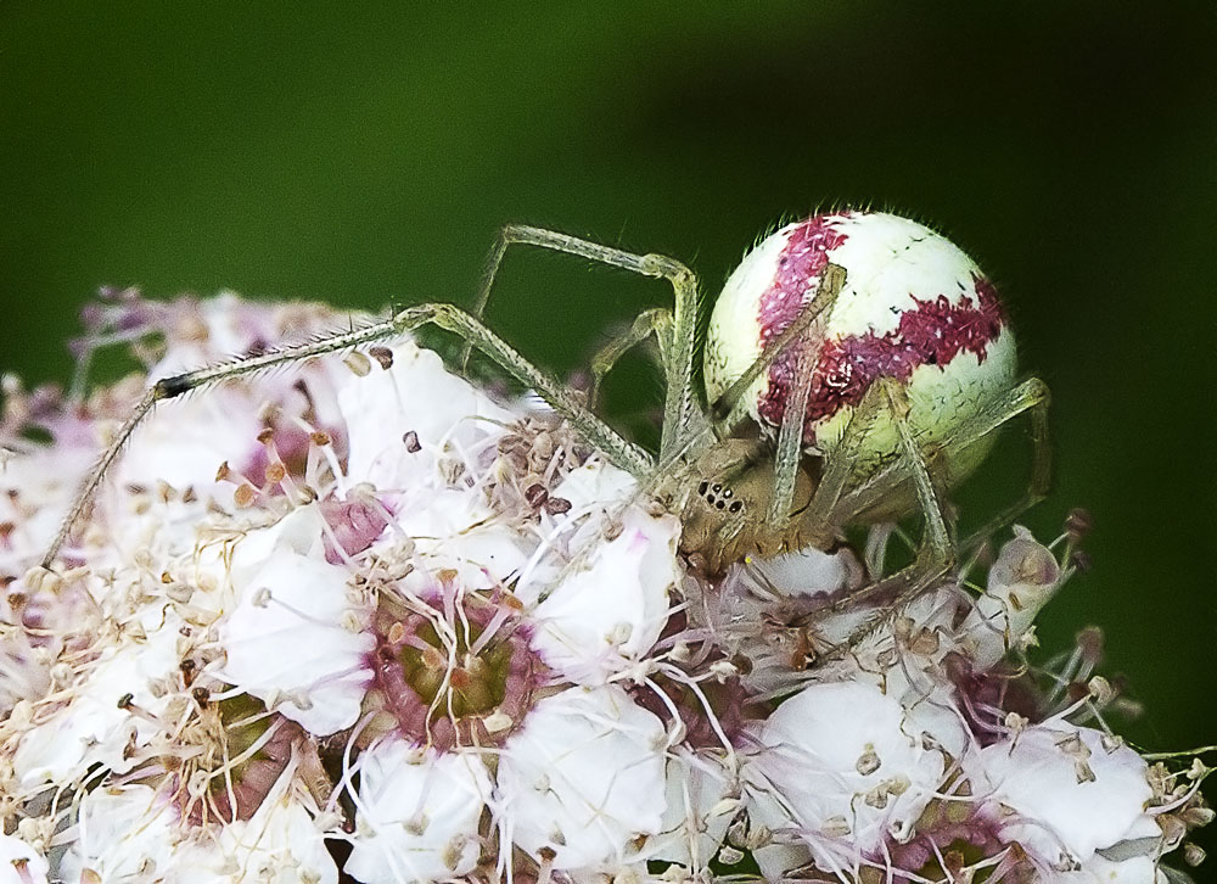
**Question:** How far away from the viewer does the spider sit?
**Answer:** 0.034 m

